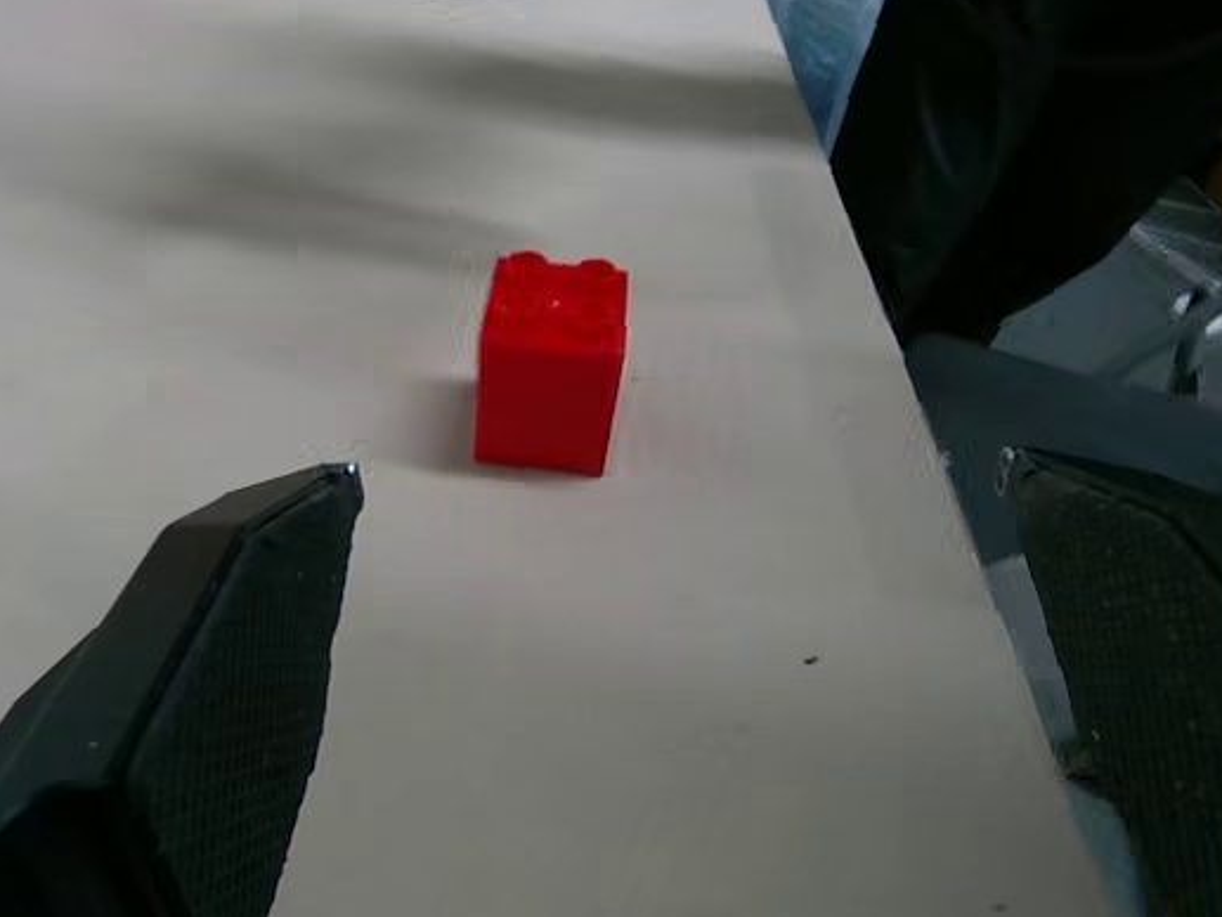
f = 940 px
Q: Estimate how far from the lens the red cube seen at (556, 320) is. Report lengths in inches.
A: Around 8 in.
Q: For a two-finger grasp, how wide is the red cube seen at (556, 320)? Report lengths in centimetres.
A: Looks like 3 cm.
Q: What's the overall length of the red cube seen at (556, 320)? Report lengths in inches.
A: I'd say 2 in.
